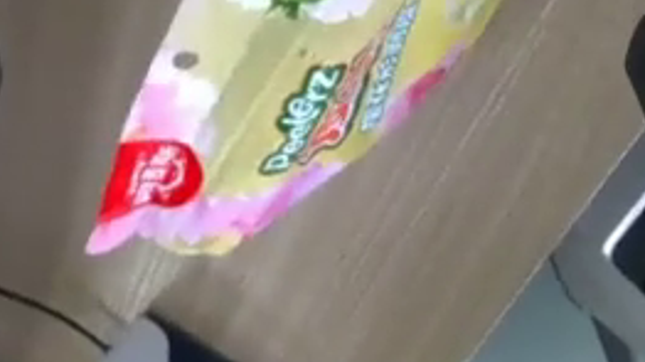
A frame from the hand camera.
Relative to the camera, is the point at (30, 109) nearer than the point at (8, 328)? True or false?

true

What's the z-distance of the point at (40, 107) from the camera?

around 47.4 cm

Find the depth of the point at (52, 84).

around 46.1 cm

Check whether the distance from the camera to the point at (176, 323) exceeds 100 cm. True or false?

false

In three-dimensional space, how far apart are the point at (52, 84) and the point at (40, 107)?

around 2.1 cm

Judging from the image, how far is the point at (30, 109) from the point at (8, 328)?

around 20.1 cm

